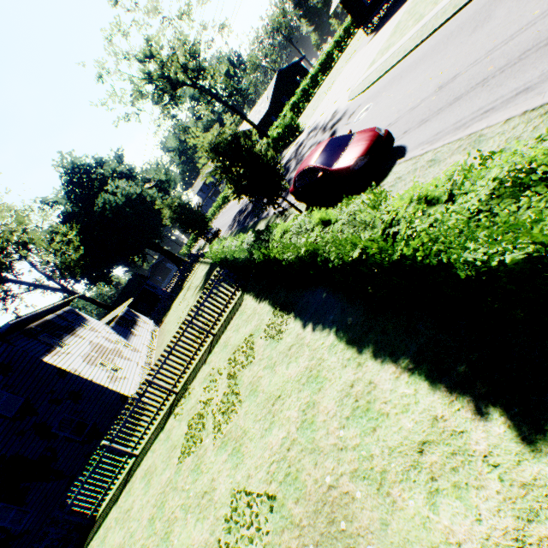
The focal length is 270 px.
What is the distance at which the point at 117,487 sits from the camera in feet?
39.5

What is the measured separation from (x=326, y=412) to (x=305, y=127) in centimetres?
3088

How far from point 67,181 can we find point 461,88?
5833 cm

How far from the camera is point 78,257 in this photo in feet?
125

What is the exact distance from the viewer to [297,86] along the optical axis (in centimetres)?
4997

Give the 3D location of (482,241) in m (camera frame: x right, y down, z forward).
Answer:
(1.88, -0.29, 2.47)

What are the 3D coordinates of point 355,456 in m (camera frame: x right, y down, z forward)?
(1.21, 2.69, 4.04)

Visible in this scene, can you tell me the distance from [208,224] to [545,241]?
28699 mm

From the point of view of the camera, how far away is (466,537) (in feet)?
8.76

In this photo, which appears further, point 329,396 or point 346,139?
point 346,139

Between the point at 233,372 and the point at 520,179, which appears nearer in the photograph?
the point at 520,179

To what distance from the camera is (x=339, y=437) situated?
4.45 meters

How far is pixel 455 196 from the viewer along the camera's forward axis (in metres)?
3.08

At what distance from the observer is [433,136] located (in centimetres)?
735

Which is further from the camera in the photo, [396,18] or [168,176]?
[168,176]

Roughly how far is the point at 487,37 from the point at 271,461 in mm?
12601

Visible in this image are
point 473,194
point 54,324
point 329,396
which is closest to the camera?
point 473,194

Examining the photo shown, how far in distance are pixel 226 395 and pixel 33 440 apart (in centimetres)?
1350

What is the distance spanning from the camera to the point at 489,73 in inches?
271

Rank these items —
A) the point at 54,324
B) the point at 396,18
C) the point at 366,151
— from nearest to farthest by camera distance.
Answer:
the point at 366,151 < the point at 54,324 < the point at 396,18

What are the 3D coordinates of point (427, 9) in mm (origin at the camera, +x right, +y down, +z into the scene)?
(8703, -14958, 15516)

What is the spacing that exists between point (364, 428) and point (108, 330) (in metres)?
24.6

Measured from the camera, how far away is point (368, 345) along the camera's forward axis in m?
5.05
